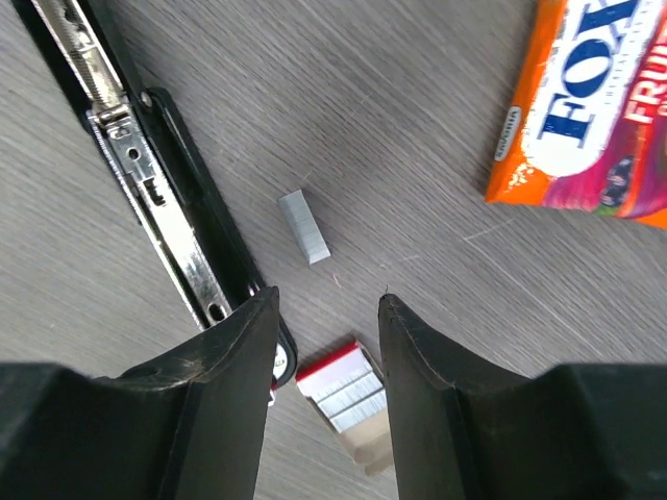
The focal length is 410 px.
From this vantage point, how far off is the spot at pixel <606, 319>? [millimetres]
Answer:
236 millimetres
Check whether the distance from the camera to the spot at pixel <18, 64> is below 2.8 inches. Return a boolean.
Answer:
false
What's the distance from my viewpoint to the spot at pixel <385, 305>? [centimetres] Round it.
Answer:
13 centimetres
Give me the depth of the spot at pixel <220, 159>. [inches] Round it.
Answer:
7 inches
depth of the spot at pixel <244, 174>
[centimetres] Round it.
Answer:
18 centimetres
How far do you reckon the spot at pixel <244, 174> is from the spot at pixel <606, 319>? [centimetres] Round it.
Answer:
22 centimetres
